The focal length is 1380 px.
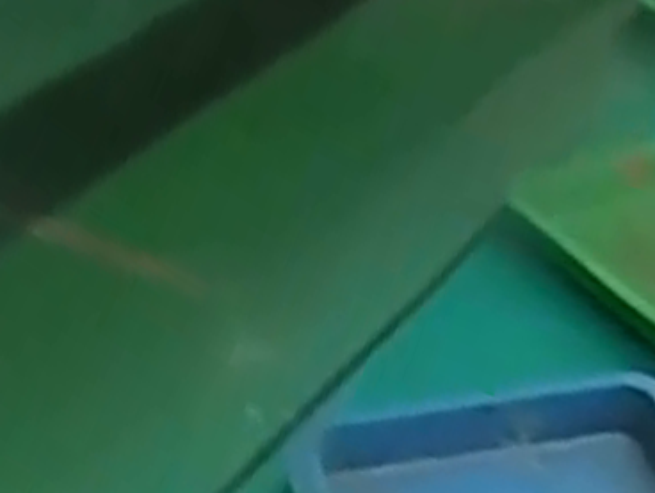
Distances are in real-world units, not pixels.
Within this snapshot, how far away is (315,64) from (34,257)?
15.13 inches

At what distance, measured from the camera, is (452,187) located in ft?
2.803

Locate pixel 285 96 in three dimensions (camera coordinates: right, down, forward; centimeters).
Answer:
(-3.3, -11.6, 107.4)

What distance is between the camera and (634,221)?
66.1 cm

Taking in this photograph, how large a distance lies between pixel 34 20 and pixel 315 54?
0.213 metres

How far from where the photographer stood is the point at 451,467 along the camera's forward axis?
0.544 meters

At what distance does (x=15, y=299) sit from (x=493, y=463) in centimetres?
27.9

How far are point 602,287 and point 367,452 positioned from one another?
0.160m

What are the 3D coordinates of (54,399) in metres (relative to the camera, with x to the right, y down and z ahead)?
(-0.144, 0.081, 0.723)

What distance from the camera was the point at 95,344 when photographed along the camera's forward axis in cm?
70.5

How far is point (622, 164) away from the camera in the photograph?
735 mm

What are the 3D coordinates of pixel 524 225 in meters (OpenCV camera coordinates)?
(0.094, -0.010, 0.673)

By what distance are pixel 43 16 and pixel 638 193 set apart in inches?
20.21

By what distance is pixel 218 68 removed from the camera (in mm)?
1295

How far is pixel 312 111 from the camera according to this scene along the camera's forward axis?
1.067 meters

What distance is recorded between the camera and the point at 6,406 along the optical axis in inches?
28.60

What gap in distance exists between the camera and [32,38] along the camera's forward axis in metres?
1.023

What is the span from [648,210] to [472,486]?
0.656 ft
